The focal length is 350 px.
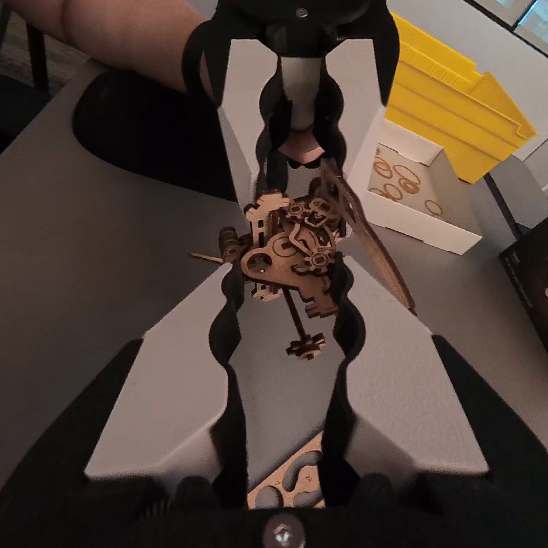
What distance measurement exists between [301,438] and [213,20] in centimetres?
23.8

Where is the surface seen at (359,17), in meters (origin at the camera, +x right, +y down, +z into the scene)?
(0.045, -0.131, 0.186)

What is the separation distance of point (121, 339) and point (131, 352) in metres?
0.13

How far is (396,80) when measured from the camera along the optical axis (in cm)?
44.2

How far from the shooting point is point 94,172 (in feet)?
0.91

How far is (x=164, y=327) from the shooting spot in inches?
3.82

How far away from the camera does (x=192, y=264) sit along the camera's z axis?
0.26 meters

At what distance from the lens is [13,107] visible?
0.43 metres

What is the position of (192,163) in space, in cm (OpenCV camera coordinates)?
(-6.7, -9.3, 30.8)

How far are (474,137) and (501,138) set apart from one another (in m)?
0.04

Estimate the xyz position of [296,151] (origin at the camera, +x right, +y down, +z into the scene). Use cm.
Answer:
(1.6, -8.3, 24.8)

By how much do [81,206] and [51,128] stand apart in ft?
0.27

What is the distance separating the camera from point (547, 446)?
11.14 inches

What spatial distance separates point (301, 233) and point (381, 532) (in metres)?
0.11

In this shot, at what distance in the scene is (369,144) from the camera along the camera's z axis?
0.535 feet

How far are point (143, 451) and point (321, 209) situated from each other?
0.371ft

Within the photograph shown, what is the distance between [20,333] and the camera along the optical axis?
191 millimetres

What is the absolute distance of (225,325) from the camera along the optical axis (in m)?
0.10
